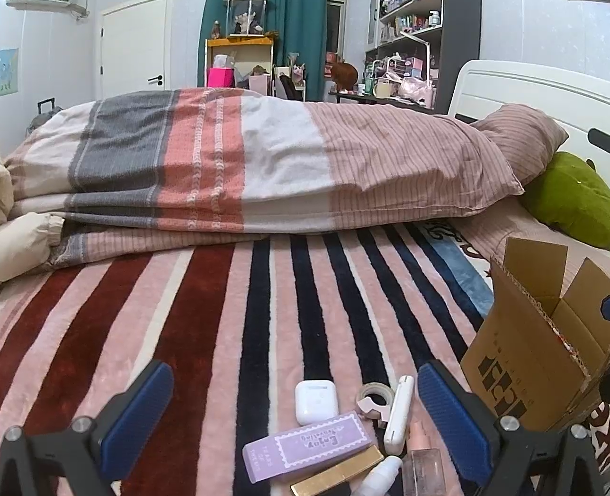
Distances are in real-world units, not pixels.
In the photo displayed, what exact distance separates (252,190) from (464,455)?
497 millimetres

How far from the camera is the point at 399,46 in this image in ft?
5.78

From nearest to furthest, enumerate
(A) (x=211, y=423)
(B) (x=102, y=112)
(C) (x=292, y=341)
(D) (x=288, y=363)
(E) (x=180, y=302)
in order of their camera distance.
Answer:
(A) (x=211, y=423) → (D) (x=288, y=363) → (C) (x=292, y=341) → (E) (x=180, y=302) → (B) (x=102, y=112)

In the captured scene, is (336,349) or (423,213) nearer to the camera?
(336,349)

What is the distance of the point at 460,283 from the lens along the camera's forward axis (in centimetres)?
48.0

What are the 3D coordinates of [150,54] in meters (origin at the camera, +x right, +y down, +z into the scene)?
(-1.569, -2.095, 2.233)

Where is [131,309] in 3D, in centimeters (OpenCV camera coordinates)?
(-24.6, 8.2, 35.3)

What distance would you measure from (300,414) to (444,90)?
164.4cm

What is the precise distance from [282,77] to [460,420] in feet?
7.22

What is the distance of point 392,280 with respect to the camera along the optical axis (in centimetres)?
47.3

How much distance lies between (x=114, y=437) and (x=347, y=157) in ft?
1.83

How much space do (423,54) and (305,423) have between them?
6.859 feet

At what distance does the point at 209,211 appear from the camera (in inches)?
19.53

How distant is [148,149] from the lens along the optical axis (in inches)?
19.17

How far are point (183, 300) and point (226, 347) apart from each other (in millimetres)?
111

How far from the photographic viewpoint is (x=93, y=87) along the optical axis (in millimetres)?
2216

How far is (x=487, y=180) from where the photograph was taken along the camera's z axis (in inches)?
20.41

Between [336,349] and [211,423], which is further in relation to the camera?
[336,349]

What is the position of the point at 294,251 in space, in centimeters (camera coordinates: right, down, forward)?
(-1.9, 0.6, 53.4)

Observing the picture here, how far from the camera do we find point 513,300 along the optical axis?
0.685 feet

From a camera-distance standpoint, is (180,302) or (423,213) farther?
(423,213)

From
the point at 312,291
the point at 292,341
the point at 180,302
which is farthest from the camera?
the point at 312,291

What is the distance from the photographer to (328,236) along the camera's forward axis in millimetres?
593
